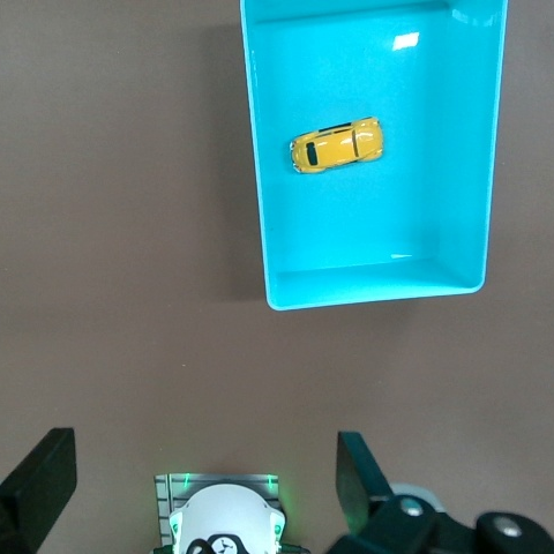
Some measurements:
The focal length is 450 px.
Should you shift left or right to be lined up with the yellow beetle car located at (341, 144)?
Right.

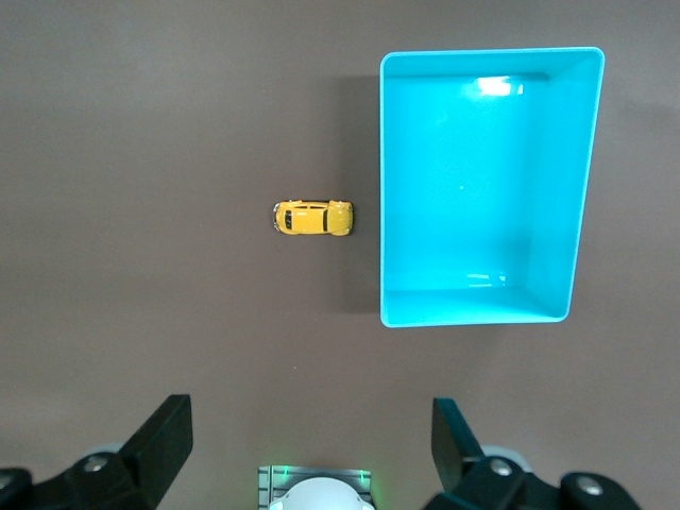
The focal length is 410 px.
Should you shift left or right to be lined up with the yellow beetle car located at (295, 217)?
Left.

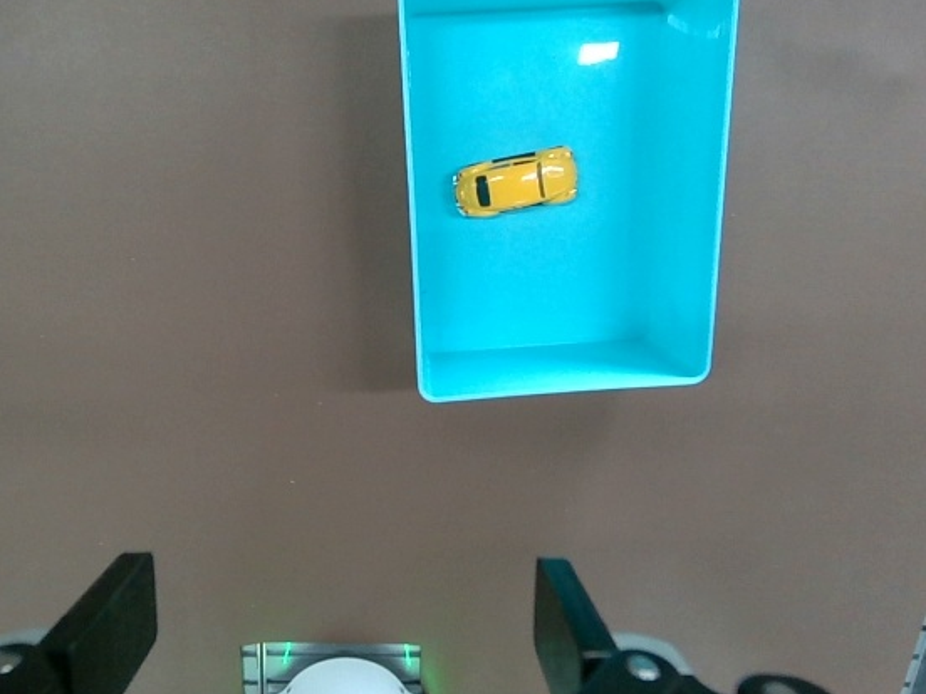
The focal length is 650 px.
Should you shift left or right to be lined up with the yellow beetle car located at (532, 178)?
Right.

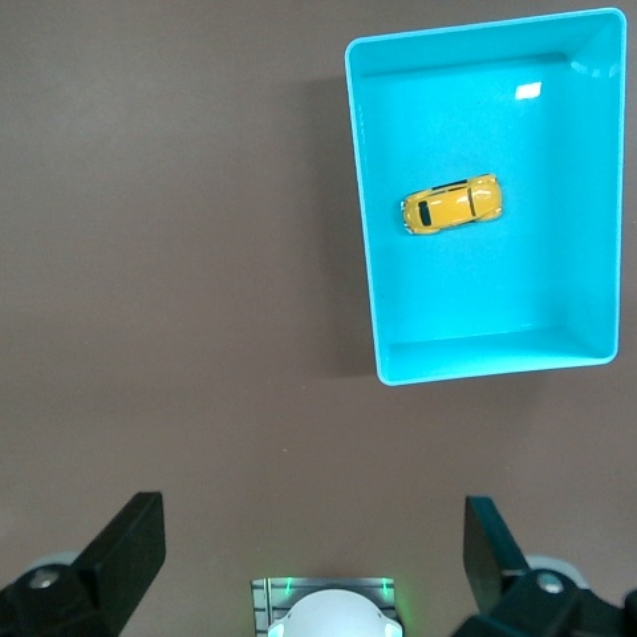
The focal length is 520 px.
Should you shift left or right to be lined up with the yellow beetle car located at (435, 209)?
Right.

